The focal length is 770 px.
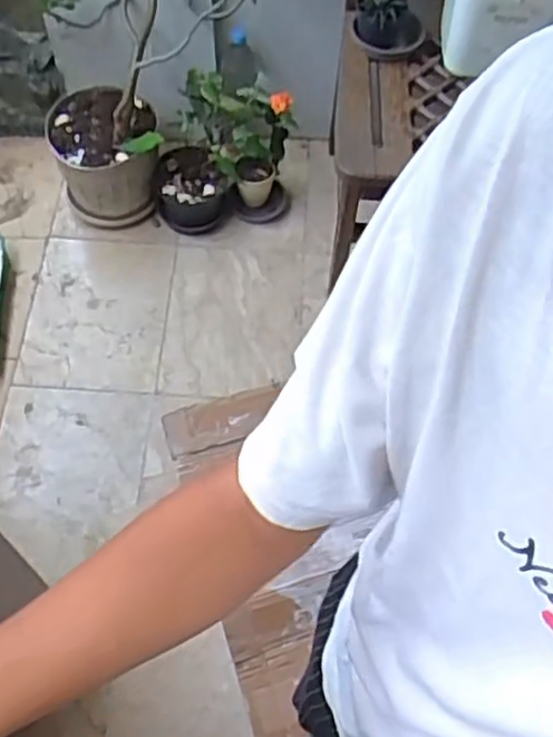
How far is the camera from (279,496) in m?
0.39

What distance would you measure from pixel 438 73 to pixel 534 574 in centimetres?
133.8

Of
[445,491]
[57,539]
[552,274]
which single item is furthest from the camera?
[57,539]

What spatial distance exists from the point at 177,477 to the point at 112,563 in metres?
1.18

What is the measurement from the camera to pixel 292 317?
1.75m

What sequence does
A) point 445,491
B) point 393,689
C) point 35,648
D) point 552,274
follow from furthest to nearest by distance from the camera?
point 393,689, point 35,648, point 445,491, point 552,274

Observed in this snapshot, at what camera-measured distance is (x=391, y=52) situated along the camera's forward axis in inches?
56.87

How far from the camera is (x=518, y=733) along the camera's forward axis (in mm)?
343

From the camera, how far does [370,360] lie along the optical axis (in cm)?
31.4

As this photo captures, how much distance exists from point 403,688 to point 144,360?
4.313 ft

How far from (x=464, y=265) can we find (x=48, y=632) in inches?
10.68

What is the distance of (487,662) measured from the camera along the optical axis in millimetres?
350

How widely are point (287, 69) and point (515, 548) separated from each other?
166.8 cm

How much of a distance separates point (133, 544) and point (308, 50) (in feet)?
5.18

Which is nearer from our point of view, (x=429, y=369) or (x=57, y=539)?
(x=429, y=369)

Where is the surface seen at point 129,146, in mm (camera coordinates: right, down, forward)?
(-311, -471, 1653)

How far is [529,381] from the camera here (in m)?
0.26

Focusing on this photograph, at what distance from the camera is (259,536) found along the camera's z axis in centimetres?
41.2

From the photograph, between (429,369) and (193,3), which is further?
(193,3)

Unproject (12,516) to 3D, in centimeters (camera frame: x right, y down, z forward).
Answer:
(-51.1, 28.8, 149.8)

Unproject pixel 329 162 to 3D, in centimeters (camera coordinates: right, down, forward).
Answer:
(13.2, -51.1, 191.8)

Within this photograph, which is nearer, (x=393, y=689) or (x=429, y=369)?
(x=429, y=369)

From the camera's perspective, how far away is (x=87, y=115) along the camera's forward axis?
5.816 ft
